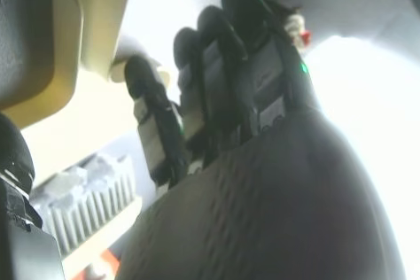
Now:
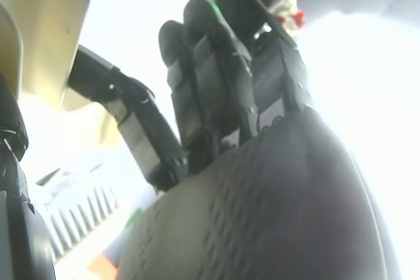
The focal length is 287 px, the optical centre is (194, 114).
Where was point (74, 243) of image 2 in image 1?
[94, 230]
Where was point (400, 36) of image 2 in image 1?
[390, 58]
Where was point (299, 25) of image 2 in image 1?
[305, 43]
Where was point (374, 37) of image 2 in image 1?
[368, 58]
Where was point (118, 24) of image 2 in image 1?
[161, 32]
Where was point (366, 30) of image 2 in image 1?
[361, 52]
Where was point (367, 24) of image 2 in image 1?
[362, 46]
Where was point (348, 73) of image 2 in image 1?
[344, 88]
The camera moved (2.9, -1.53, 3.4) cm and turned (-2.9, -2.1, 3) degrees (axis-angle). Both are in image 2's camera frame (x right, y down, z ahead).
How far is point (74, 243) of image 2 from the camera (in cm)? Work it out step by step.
In image 1: (94, 230)
Lens distortion: small
Corrected for the turn = (94, 230) rotated by (2.9, 2.1, -3) degrees = (113, 217)
Shift in x = 113 - 74 = 39 px
Pixels from centre = 113 - 194 = -81 px
Depth = (focal length * move right - pixels from centre * move ahead) / shift = (287 * 2.9 - (-81) * 3.4) / 39 = (832.3 - (-275.4)) / 39 = 1107.7 / 39 = 28.4 cm
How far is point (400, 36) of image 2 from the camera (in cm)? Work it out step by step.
In image 1: (390, 58)
Lens distortion: small
Corrected for the turn = (390, 58) rotated by (2.9, 2.1, -3) degrees = (405, 30)
Shift in y = 30 - 36 = -6 px, too small to triangulate
Depth by eye ≈ 27.5 cm
